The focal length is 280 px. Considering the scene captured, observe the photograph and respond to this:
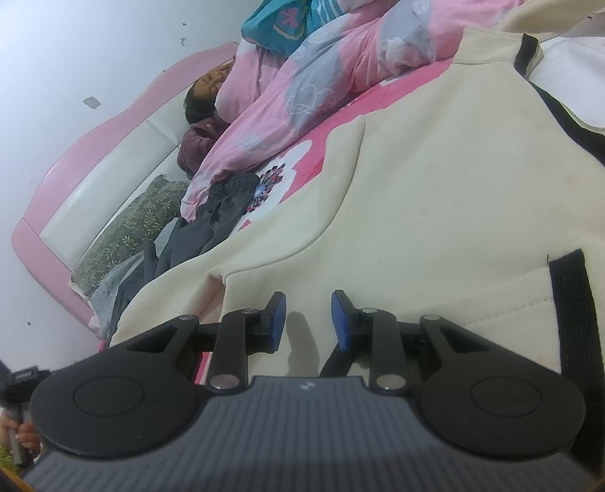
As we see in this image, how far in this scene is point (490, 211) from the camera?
0.362 ft

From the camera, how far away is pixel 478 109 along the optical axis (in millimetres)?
153

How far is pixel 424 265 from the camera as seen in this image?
12.5 cm

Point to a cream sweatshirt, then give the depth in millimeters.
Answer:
(435, 189), 145 millimeters

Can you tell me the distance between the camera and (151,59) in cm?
106.0

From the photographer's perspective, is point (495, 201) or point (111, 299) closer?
point (495, 201)

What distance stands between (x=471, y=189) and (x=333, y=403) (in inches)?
4.82

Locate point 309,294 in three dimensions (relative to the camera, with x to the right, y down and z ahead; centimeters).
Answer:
(0.1, 3.4, 16.3)

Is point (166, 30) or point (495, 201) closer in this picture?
point (495, 201)

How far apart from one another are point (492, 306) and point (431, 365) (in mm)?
40

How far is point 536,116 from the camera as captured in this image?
11.3 centimetres

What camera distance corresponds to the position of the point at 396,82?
1.314 ft

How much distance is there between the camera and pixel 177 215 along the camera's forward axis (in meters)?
0.717

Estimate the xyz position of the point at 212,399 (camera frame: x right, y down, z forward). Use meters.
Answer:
(-0.021, 0.035, 0.051)

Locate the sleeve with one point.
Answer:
(227,265)

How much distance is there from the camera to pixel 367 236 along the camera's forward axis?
0.162 metres

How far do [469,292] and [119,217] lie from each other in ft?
2.887

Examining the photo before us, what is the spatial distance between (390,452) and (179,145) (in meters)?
1.204

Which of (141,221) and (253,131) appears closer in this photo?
(253,131)
